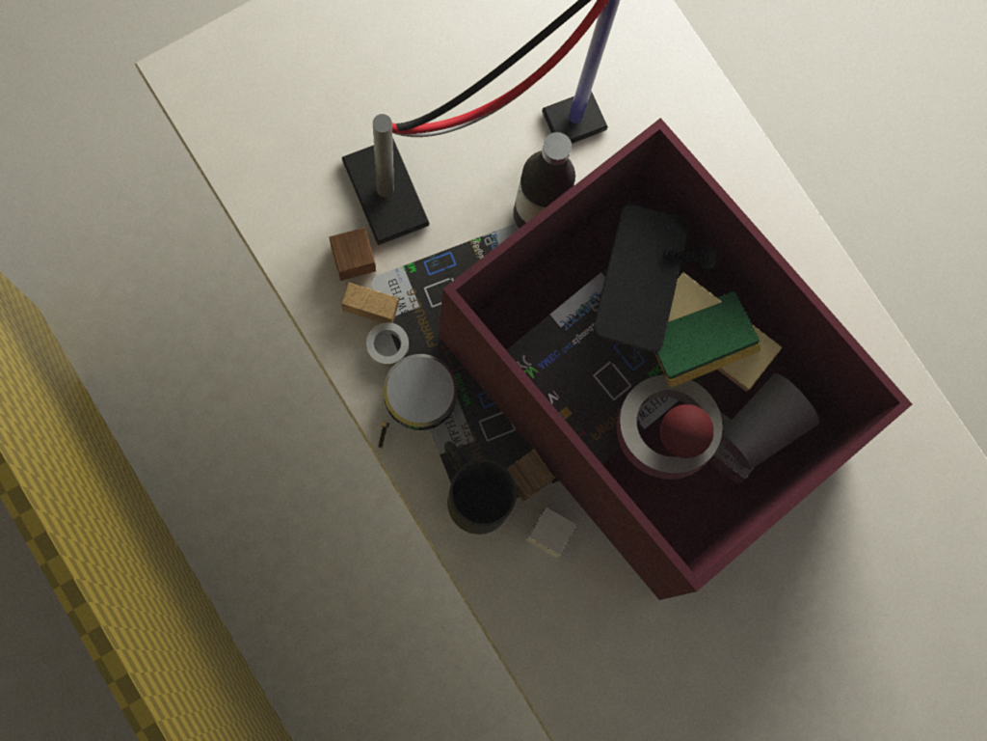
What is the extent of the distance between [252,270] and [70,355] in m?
0.318

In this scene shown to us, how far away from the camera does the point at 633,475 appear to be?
1668 mm

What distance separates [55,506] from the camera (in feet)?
4.574

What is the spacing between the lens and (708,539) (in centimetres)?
165.8

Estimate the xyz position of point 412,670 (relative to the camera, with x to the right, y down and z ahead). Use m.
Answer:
(-0.127, 0.466, 2.230)

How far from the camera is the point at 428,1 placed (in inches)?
69.84

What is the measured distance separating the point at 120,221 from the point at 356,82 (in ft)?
2.460

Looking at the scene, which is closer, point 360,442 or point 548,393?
point 548,393

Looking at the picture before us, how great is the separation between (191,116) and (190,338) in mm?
650

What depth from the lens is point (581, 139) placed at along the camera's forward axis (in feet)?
5.727

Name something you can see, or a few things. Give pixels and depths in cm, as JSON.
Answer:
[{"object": "block", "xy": [551, 532], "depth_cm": 161.3}]

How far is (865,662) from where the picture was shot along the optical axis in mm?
1645

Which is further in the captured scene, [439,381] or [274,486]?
[274,486]

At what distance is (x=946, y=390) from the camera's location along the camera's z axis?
2.369 m

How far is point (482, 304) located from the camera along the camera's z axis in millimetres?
1662

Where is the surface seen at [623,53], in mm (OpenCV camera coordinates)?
(161, -393, 1775)

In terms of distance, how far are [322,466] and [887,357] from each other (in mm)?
951
